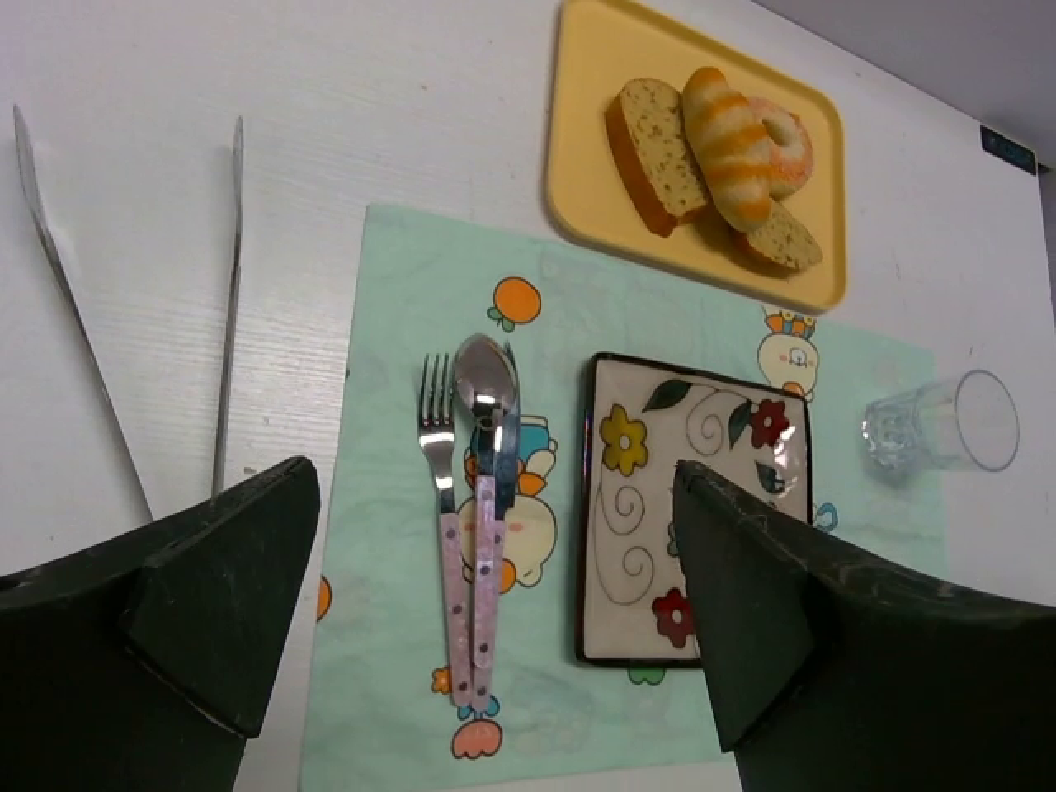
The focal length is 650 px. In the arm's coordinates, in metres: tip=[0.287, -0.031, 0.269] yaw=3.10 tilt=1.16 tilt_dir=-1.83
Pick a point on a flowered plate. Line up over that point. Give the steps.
Flowered plate: at (654, 413)
Where the gripper would land: (312, 519)
Offset right in the picture ≈ 0.235 m
Offset up in the picture ≈ 0.081 m
Picture right, in the arm's axes = (cos(yaw), sin(yaw)) = (cos(3.10), sin(3.10)) = (-0.999, 0.042)
Picture up, in the arm's axes = (-sin(yaw), cos(yaw)) = (-0.042, -0.999)
Move = offset right × picture right + offset up × picture up = 0.235 × (-0.999, 0.042) + 0.081 × (-0.042, -0.999) = (-0.238, -0.071) m
Goal = tip + move = (0.287, -0.031) + (-0.238, -0.071) = (0.049, -0.102) m
Length of the move = √((-0.238)² + (-0.071)²) = 0.248 m
Already lined up (within 0.02 m)? 0.248 ≥ 0.02, so no
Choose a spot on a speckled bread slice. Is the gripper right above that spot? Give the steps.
Speckled bread slice: at (662, 177)
Where the gripper would land: (312, 519)
Offset right in the picture ≈ 0.235 m
Offset up in the picture ≈ 0.261 m
Picture right, in the arm's axes = (cos(yaw), sin(yaw)) = (cos(3.10), sin(3.10)) = (-0.999, 0.042)
Picture up, in the arm's axes = (-sin(yaw), cos(yaw)) = (-0.042, -0.999)
Move = offset right × picture right + offset up × picture up = 0.235 × (-0.999, 0.042) + 0.261 × (-0.042, -0.999) = (-0.246, -0.251) m
Goal = tip + move = (0.287, -0.031) + (-0.246, -0.251) = (0.041, -0.282) m
Length of the move = √((-0.246)² + (-0.251)²) = 0.351 m
Lined up (within 0.02 m)? 0.351 ≥ 0.02, so no
